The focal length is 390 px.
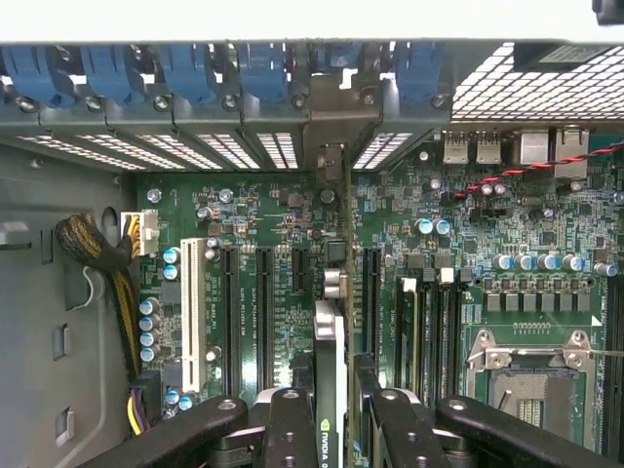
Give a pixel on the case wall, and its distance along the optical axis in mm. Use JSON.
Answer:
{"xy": [196, 145], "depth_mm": 147}

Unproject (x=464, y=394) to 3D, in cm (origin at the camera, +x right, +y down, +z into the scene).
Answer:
(9.1, 9.2, 22.5)

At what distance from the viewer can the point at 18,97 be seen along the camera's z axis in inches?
4.38

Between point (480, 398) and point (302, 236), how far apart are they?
0.14 metres

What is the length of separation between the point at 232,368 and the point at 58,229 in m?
0.12

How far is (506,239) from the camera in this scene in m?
0.22

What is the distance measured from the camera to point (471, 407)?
0.10m

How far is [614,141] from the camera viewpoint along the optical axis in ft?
0.69

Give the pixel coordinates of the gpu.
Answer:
[330, 391]

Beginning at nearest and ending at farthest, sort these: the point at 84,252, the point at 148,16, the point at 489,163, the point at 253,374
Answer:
the point at 148,16, the point at 84,252, the point at 489,163, the point at 253,374

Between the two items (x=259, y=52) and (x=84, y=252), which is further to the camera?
(x=84, y=252)

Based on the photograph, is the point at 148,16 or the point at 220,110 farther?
the point at 220,110

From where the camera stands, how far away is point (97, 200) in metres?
0.19

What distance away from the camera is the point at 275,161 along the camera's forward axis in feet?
0.61

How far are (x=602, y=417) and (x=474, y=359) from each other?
0.09 metres

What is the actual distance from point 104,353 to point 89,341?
0.02 m

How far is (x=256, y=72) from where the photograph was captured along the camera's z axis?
10.2 centimetres

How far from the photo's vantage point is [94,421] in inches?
7.56

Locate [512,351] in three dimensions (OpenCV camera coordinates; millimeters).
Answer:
(117, 66, 221)
